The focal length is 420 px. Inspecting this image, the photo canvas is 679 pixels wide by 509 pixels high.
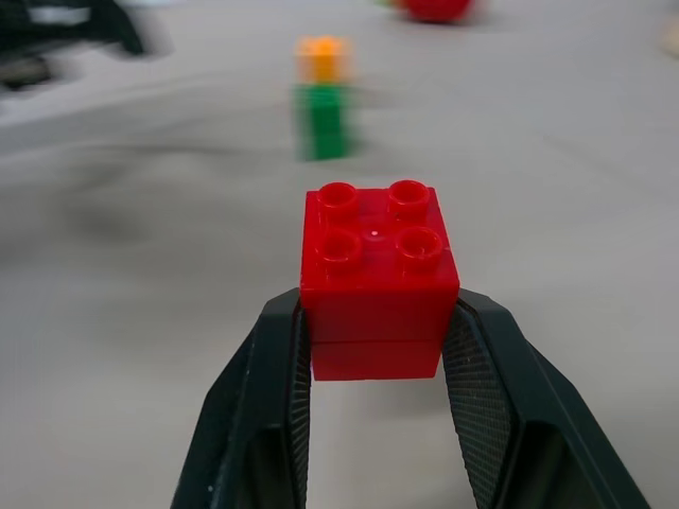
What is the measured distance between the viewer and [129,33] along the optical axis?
180 millimetres

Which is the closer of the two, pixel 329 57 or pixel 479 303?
pixel 479 303

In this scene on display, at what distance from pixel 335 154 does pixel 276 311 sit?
20.5 cm

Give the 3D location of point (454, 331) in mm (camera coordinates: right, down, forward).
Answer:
(24, 15, 84)

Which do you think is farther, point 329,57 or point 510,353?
point 329,57

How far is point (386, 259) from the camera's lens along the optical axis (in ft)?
0.274

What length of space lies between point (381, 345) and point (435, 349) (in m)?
0.012

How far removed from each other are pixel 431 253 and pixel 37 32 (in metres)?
0.215

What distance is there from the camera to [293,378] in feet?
0.214

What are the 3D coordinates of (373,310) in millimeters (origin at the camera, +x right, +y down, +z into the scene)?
(8, 11, 84)

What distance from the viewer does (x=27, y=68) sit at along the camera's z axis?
19.7 cm

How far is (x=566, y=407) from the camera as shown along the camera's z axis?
2.39 inches

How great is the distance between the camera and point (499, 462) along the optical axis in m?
0.063

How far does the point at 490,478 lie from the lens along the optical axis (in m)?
0.066

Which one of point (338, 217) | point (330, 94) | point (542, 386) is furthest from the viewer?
point (330, 94)

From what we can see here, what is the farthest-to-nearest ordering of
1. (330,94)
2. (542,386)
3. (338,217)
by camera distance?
(330,94)
(338,217)
(542,386)

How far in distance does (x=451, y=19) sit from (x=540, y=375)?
1.614 ft

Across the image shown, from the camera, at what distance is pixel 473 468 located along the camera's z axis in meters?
0.073

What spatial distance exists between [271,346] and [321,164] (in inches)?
8.31

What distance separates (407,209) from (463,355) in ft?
0.101

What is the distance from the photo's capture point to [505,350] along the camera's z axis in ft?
0.223

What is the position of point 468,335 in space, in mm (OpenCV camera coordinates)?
(24, 15, 75)
